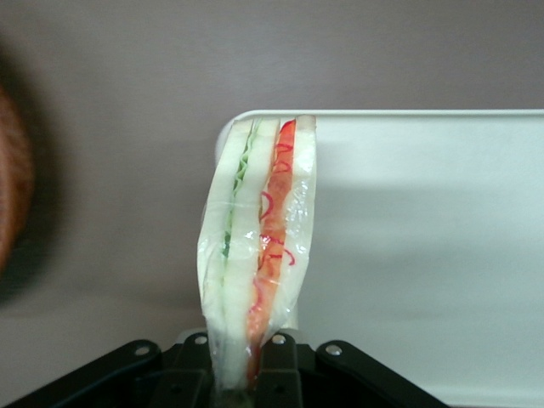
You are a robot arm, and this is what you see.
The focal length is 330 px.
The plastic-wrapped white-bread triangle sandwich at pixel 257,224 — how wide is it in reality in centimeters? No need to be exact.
4
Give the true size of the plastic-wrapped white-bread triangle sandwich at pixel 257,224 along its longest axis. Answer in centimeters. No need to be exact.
12
